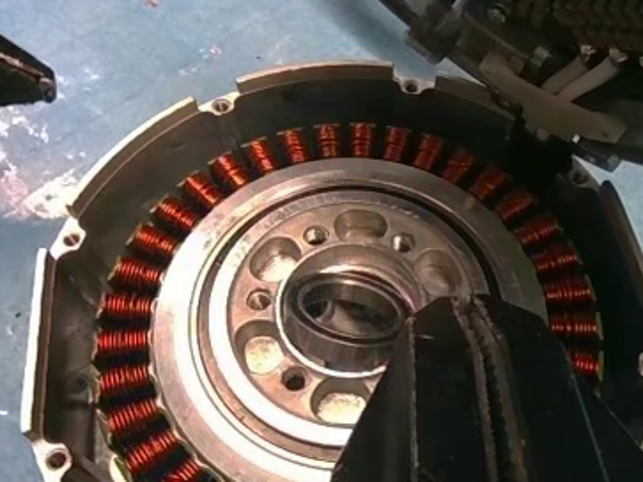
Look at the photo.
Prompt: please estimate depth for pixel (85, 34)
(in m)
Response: 0.182 meters

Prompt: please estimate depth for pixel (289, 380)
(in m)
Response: 0.107 meters

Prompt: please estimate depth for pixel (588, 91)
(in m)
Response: 0.097 meters

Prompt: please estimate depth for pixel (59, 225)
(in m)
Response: 0.154 meters

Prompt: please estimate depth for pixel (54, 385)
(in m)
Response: 0.105 meters

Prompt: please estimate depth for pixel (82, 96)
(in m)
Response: 0.172 meters

